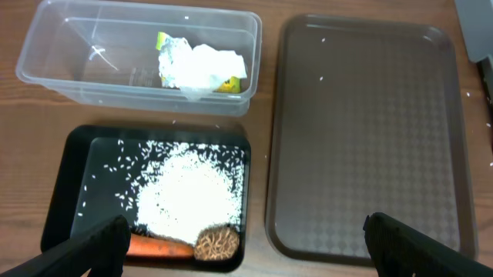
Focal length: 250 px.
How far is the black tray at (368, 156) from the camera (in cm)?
40.1
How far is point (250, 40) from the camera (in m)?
0.386
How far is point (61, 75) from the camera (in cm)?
39.2
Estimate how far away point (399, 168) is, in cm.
39.1
